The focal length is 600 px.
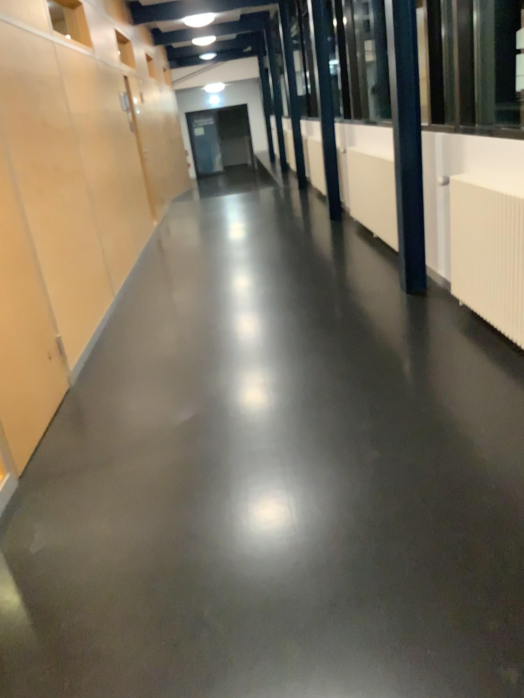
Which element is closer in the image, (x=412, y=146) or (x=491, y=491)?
(x=491, y=491)

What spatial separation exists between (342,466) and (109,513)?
94 centimetres

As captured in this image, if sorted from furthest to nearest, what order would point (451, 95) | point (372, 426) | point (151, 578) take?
1. point (451, 95)
2. point (372, 426)
3. point (151, 578)

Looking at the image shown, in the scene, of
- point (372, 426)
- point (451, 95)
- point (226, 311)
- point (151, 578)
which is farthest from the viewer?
point (226, 311)

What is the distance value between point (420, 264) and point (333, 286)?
72 cm

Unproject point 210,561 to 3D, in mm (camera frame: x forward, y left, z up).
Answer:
(2028, 174, -714)

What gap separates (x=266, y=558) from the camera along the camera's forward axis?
200 cm

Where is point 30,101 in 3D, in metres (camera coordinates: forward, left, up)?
(3.66, 1.42, 1.51)

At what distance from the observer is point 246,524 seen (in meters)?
2.18

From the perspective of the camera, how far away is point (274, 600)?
183 centimetres

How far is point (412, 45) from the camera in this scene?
3.79 meters

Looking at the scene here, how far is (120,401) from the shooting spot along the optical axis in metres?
3.31

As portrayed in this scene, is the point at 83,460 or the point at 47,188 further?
the point at 47,188

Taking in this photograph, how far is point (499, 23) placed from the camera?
149 inches

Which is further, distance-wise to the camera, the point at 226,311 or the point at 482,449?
the point at 226,311

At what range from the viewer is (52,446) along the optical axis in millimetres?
2925

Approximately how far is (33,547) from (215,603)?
0.78m

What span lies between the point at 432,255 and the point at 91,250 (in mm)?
2545

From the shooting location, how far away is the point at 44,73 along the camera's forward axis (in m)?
4.08

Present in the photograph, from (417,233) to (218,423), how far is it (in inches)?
85.1

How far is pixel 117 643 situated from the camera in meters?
1.76

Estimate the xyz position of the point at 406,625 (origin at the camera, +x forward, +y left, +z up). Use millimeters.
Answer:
(1681, -402, -770)

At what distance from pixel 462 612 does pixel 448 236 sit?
2320 millimetres
